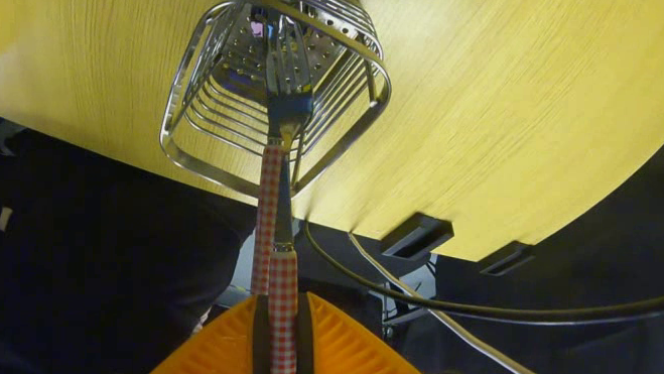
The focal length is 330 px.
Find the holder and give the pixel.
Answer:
[234, 184]

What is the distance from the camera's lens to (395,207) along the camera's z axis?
337 mm

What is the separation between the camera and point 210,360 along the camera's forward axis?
86 mm

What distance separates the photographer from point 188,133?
0.271 metres

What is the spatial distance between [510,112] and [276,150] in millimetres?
190

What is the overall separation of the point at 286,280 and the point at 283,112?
9.2 centimetres

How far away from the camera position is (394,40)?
19.1cm

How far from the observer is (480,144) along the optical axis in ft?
0.852

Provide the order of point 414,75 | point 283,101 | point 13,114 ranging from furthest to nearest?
1. point 13,114
2. point 414,75
3. point 283,101

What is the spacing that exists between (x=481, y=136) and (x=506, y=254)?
0.800 feet

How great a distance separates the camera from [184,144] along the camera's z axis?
11.01 inches

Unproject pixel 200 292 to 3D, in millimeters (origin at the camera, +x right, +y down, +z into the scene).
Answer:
(-152, 147, 351)

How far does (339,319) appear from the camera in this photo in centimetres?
12.1

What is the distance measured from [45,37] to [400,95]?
11.90 inches

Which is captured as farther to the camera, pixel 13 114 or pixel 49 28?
pixel 13 114

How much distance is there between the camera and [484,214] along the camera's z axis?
341 millimetres

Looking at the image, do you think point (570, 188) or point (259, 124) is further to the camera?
point (570, 188)

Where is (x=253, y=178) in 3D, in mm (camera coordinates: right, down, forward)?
(-76, -9, 315)
